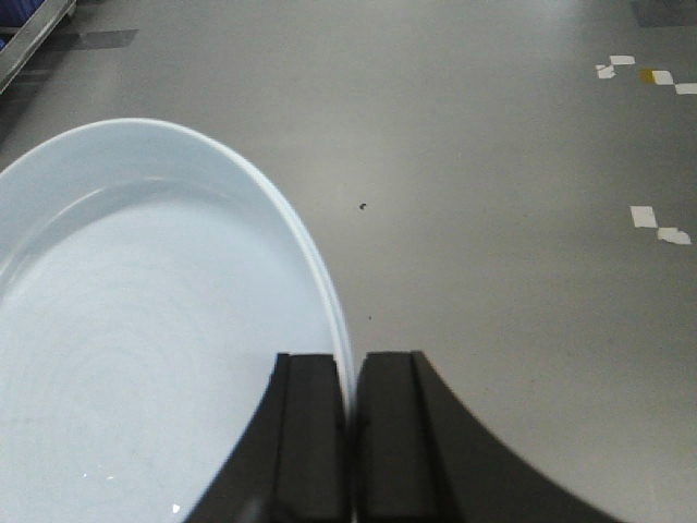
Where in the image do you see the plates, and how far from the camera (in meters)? <143, 326>, 0.16 m
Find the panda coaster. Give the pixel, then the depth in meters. This photo doesn't show any panda coaster.
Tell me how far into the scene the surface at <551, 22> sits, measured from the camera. ~1.88 m
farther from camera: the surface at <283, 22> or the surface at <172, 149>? The surface at <283, 22>
